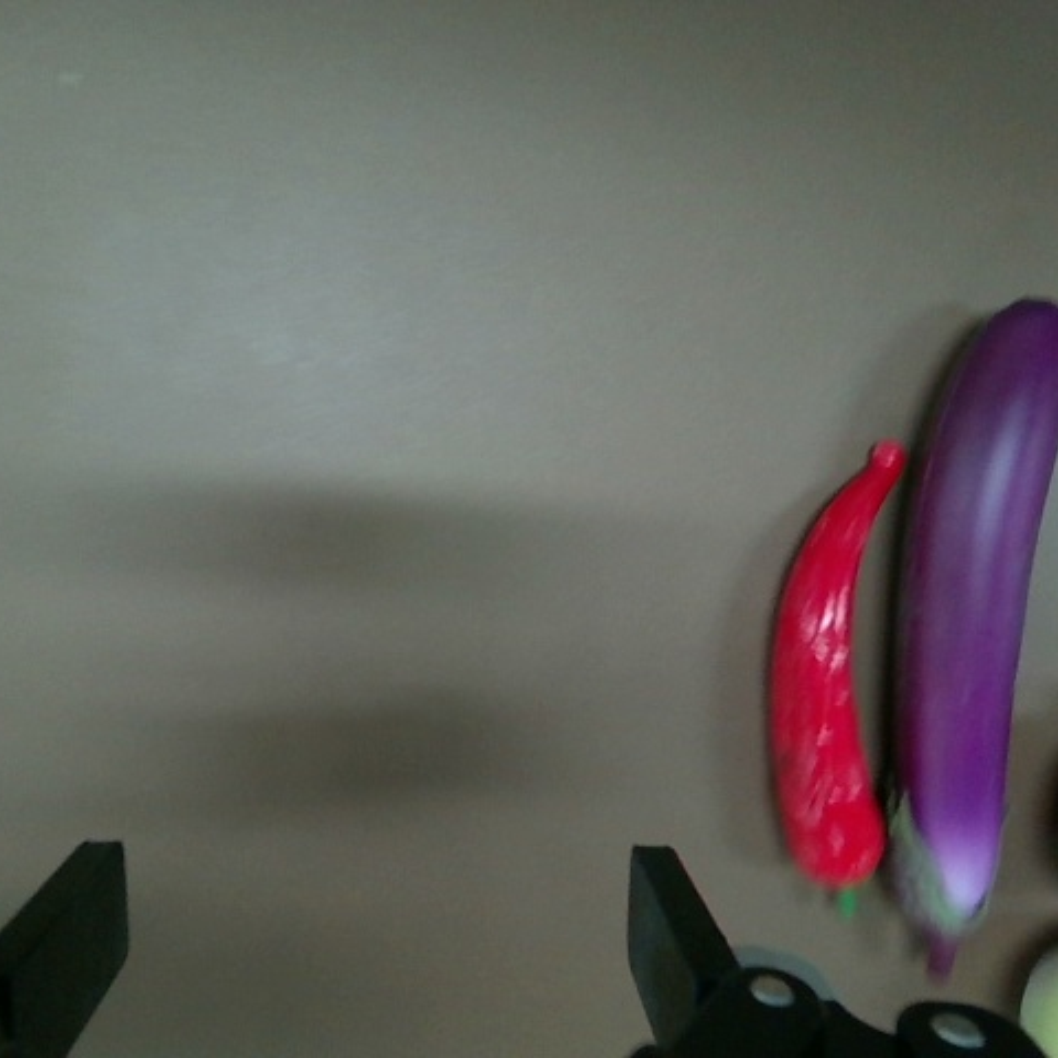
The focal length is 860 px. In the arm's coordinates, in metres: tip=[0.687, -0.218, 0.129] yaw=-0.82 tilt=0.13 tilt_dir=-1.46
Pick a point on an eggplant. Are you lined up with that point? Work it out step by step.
Eggplant: at (992, 441)
Spot straight below the gripper: (365, 654)
Gap right in the picture: about 0.207 m
Gap up in the picture: about 0.069 m
Picture right, in the arm's axes = (cos(yaw), sin(yaw)) = (cos(-0.82), sin(-0.82)) = (0.682, -0.731)
Picture up, in the arm's axes = (-sin(yaw), cos(yaw)) = (0.731, 0.682)
Move = gap right * picture right + gap up * picture up = 0.207 * (0.682, -0.731) + 0.069 * (0.731, 0.682) = (0.192, -0.104) m
Goal = tip + move = (0.687, -0.218) + (0.192, -0.104) = (0.879, -0.322) m
Length of the move = sqrt(0.192^2 + (-0.104)^2) = 0.218 m
Lined up (within 0.02 m)? 0.218 >= 0.02, so no
